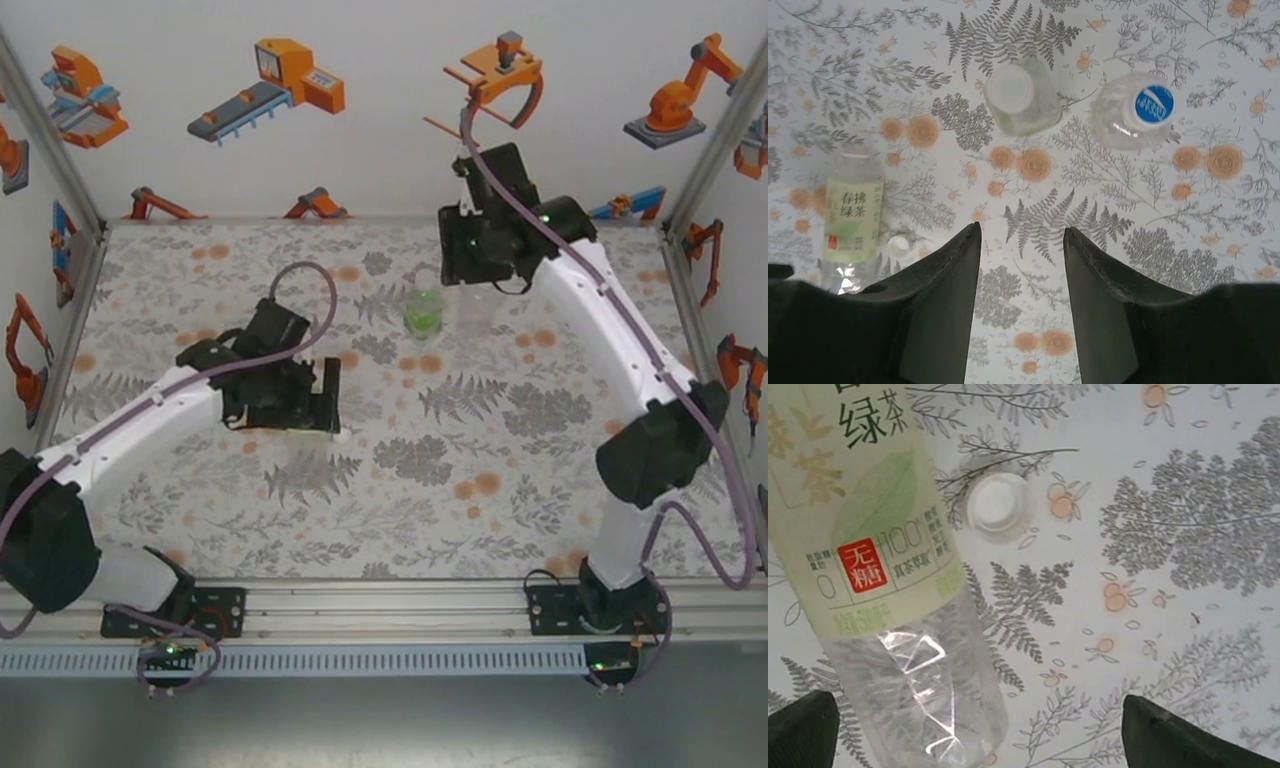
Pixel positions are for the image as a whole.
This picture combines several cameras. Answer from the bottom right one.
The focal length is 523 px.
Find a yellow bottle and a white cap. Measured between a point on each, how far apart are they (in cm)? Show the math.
Yellow bottle: at (839, 504), depth ≈ 15.9 cm
White cap: at (998, 504), depth ≈ 22.6 cm
Offset across the image ≈ 5.5 cm
Depth offset = 22.6 - 15.9 = 6.7 cm
Distance = √(offset across the image² + depth offset²) = √(5.5² + 6.7²) = 8.7 cm
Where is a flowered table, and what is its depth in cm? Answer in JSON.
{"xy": [1245, 438], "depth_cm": 24.6}
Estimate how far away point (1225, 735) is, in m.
0.33
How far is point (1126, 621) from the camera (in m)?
0.27
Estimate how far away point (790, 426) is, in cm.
15.0
